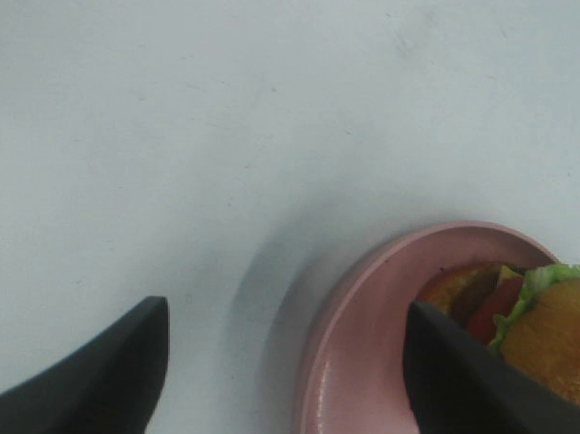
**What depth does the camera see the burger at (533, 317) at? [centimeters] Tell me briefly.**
It's about 21.1 cm away.

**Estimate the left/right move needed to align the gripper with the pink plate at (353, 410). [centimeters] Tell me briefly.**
Roughly 3.2 cm to the right.

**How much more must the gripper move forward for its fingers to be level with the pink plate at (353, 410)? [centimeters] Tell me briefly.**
Roughly 8.9 cm.

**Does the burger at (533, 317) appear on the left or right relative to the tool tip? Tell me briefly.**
I'm going with right.

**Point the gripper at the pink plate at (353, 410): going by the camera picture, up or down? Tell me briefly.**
Down.

